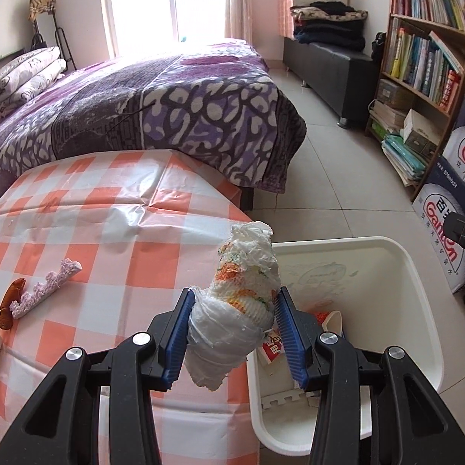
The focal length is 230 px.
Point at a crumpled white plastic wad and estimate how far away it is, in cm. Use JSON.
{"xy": [243, 285], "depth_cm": 10.0}
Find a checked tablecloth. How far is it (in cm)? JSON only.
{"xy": [117, 251], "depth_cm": 25.6}
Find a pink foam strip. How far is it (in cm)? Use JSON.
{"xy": [45, 285], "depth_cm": 21.6}
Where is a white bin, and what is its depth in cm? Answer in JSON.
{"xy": [417, 289], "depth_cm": 21.8}
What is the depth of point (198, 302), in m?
0.101
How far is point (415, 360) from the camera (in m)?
0.196
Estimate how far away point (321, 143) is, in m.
0.899
